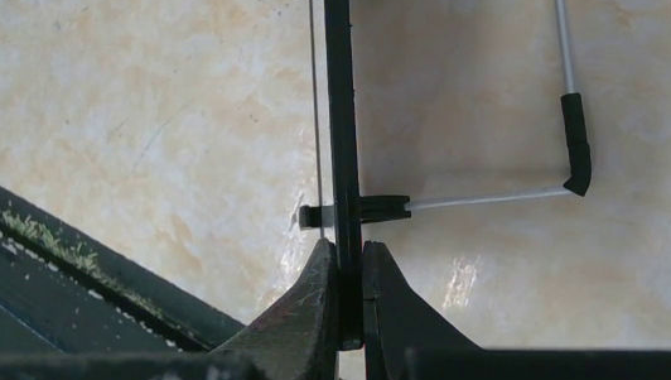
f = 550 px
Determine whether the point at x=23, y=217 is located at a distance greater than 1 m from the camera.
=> no
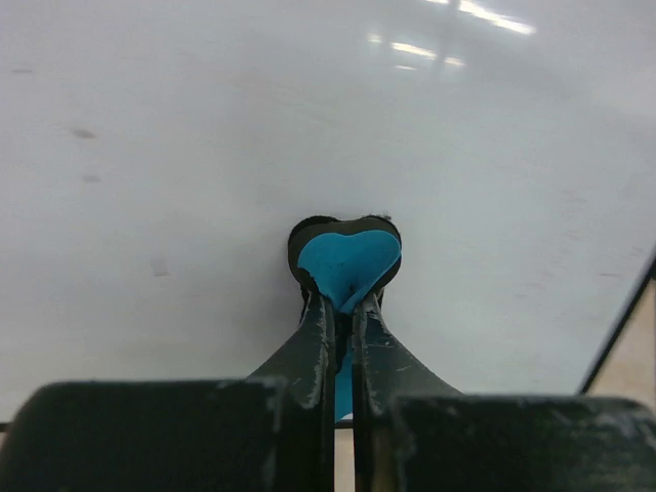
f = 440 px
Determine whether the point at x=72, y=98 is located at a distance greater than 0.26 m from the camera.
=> no
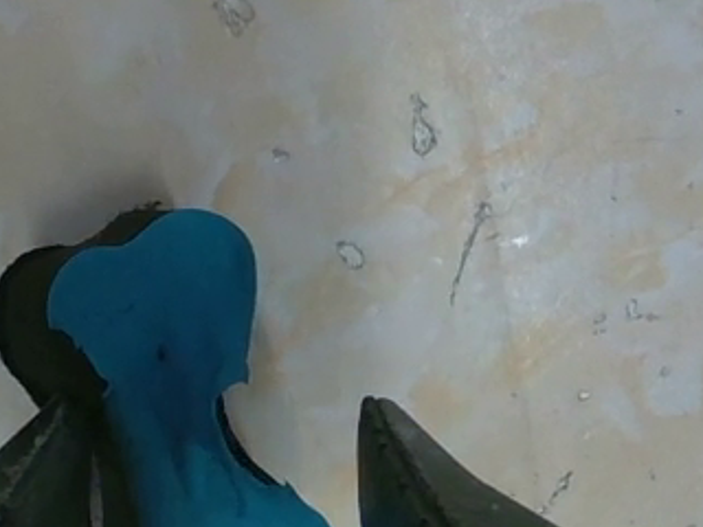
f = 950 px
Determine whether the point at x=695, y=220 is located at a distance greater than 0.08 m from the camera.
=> yes
